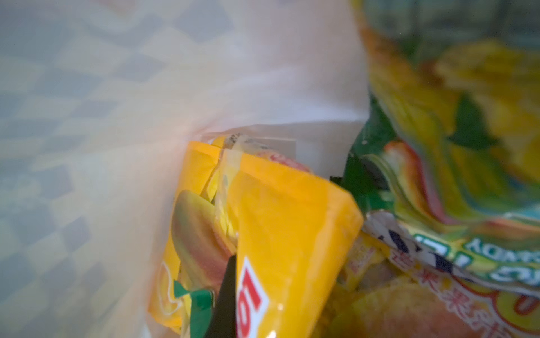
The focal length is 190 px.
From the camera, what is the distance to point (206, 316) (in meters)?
0.102

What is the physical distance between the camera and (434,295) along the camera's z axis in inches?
4.30

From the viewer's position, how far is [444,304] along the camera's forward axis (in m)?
0.106

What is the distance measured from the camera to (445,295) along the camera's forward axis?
108 mm

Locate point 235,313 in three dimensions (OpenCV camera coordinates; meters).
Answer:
(-0.008, 0.047, 0.066)

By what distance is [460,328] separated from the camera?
0.324 feet

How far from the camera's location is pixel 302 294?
56mm

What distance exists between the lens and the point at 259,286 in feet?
0.203

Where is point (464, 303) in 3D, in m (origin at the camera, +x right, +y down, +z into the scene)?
(0.114, 0.068, 0.103)

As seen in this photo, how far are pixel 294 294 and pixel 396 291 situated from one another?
0.102 m

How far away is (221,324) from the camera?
0.061 metres

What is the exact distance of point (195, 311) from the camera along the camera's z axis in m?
0.107

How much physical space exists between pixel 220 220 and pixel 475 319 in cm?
14.5

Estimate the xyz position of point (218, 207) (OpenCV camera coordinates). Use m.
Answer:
(-0.026, 0.022, 0.120)
